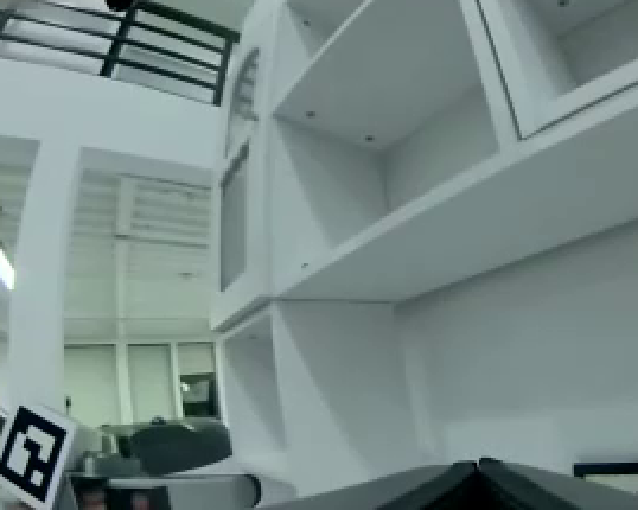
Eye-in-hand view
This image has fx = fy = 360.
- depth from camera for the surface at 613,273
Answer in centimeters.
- Roughly 32.9 cm.
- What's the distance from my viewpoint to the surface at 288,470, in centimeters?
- Roughly 48.2 cm.
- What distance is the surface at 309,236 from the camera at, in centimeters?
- Roughly 61.2 cm.
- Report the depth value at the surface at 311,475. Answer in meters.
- The camera is 0.485 m from the surface at 311,475.
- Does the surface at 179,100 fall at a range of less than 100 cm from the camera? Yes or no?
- no
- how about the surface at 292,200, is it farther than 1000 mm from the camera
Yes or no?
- no
